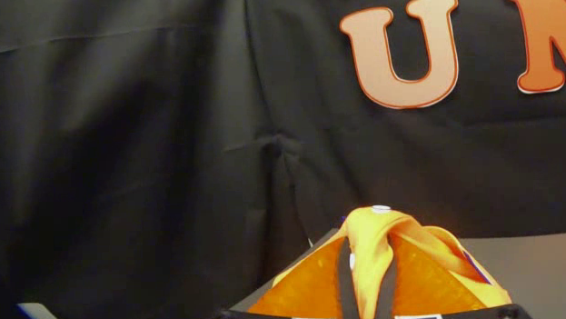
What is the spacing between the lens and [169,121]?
0.746 meters

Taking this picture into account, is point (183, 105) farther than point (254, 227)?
No

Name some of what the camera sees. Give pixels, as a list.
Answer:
- light grey flat panel (549, 297)
- yellow-orange garment (403, 238)

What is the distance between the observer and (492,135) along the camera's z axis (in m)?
0.603

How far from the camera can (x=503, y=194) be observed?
2.059 feet

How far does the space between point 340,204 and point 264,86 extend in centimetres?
51.9

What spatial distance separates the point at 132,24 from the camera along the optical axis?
2.070 feet

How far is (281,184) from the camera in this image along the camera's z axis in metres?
1.008

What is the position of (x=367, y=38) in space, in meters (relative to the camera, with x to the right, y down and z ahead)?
(0.223, -0.386, 0.741)

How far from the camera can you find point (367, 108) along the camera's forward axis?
836 mm

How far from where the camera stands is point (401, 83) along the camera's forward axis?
72.5 cm

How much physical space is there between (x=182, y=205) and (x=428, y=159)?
0.690 metres

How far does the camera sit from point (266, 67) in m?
0.930

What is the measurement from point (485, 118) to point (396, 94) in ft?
0.836

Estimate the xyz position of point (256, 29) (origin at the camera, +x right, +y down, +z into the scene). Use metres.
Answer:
(-0.110, -0.483, 0.905)

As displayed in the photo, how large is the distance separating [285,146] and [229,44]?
0.424 metres

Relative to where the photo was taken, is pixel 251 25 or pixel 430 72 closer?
pixel 430 72

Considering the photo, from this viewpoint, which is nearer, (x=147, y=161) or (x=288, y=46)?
(x=147, y=161)
